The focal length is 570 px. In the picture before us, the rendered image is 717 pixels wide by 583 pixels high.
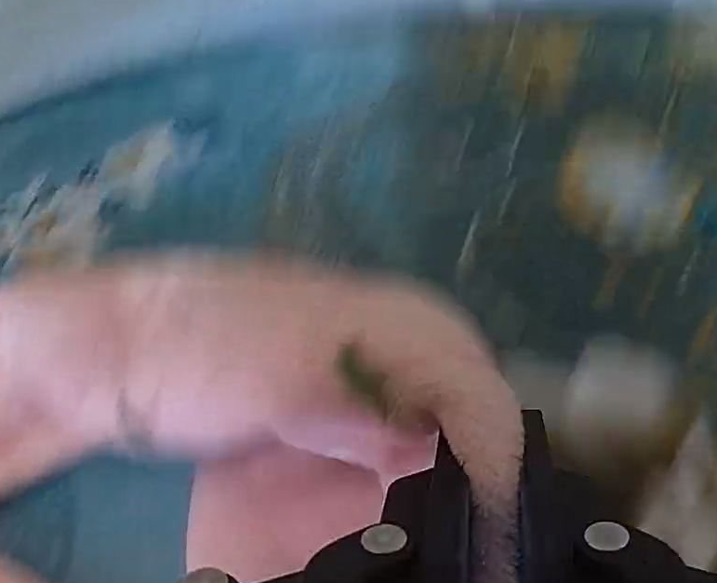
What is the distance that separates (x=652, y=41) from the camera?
1.103ft

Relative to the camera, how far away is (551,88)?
0.320 metres

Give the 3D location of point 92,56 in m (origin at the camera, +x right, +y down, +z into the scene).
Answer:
(-0.262, -0.214, 0.470)

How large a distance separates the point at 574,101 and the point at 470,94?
0.064 m

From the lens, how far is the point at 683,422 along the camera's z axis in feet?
0.599

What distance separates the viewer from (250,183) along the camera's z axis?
0.327 m

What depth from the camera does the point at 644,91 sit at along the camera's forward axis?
0.303m

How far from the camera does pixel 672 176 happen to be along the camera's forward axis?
256 millimetres

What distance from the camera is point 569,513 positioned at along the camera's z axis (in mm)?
84

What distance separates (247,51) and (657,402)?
40.0cm

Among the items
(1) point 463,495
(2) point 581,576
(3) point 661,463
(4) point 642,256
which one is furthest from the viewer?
(4) point 642,256

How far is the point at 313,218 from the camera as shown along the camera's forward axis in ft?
0.964

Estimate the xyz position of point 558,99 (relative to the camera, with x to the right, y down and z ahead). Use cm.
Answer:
(11.5, -11.5, 31.2)

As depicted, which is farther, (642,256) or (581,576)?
(642,256)

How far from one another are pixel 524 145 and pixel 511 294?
3.98 inches

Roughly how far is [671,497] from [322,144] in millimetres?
262

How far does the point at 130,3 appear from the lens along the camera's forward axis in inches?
18.36

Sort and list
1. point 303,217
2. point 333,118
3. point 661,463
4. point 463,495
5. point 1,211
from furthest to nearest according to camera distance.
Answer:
point 1,211 > point 333,118 > point 303,217 > point 661,463 > point 463,495

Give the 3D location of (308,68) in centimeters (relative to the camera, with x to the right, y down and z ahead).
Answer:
(-4.1, -16.0, 39.6)

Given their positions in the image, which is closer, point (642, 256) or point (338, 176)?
point (642, 256)

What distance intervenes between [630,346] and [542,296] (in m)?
0.043

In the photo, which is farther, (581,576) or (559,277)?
(559,277)

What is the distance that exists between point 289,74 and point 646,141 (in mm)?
253
